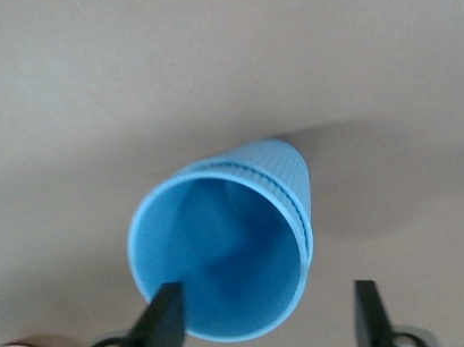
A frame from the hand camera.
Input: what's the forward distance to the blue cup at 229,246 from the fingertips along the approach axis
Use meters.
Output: approx. 0.092m
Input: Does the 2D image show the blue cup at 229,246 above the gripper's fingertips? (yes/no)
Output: yes
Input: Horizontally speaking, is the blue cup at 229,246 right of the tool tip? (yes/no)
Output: no
